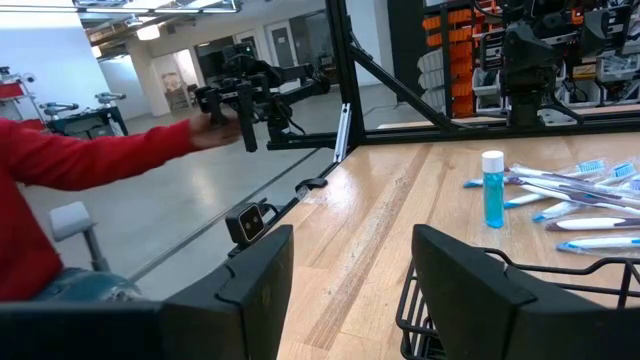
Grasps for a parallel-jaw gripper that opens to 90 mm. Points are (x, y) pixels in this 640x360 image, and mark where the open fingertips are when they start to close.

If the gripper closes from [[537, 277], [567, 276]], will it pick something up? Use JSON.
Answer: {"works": false, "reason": "too_narrow"}

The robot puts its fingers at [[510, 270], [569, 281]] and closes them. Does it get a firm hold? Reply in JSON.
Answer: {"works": false, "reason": "finger_hits_object"}

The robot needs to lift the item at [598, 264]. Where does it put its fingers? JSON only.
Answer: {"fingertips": [[575, 255], [579, 295]]}

